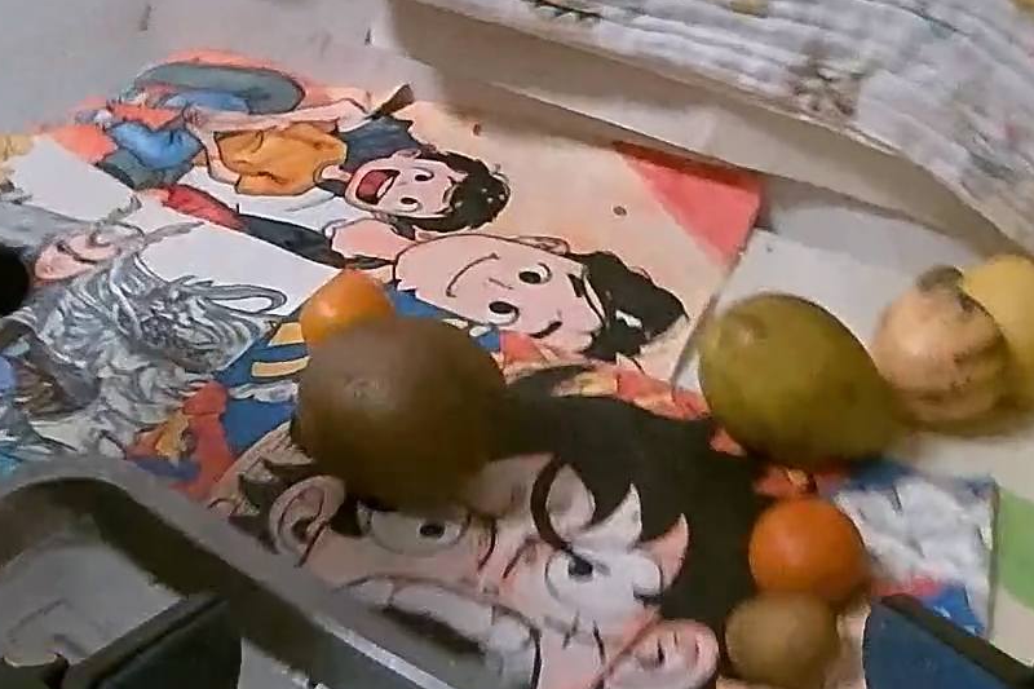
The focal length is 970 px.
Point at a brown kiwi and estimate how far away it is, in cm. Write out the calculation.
Position in the image: (400, 397)
Edge pixels: (298, 391), (497, 429)
Span in the image = sqrt((497 - 298)^2 + (429 - 391)^2) = 203 px
Physical span: about 6.0 cm
Distance = focal length * physical span / span in the image = 970 * 6.0 / 203 = 28.7 cm
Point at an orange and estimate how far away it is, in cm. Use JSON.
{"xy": [801, 543], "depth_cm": 26.1}
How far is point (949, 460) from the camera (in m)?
0.333
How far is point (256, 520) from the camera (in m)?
0.275
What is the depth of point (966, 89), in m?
0.366
